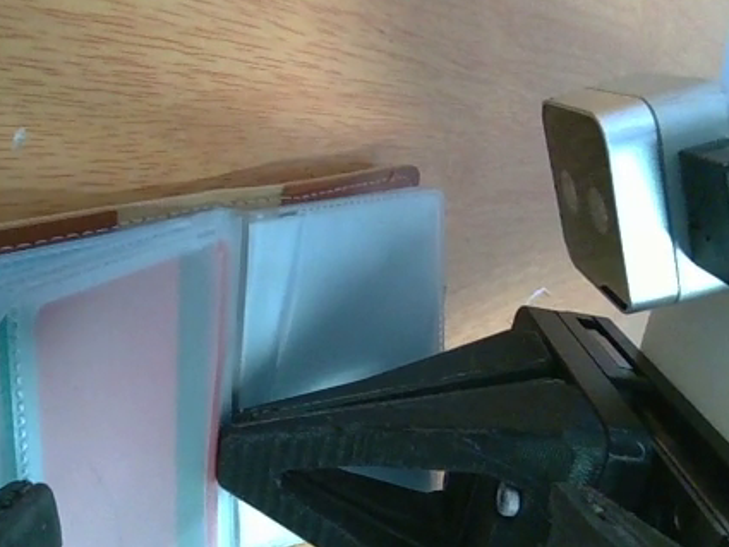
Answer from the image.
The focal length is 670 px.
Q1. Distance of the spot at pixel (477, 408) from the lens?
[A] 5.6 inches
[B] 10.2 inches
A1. A

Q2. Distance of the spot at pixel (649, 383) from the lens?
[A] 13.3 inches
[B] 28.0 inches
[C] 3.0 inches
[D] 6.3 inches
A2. D

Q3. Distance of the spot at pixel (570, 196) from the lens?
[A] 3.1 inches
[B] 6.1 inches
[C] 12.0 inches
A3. B

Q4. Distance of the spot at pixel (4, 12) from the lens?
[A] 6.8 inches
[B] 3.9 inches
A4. B

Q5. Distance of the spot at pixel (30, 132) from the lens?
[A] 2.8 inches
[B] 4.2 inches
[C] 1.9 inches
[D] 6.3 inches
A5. B

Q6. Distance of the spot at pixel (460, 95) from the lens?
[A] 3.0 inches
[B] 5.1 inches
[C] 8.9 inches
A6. C

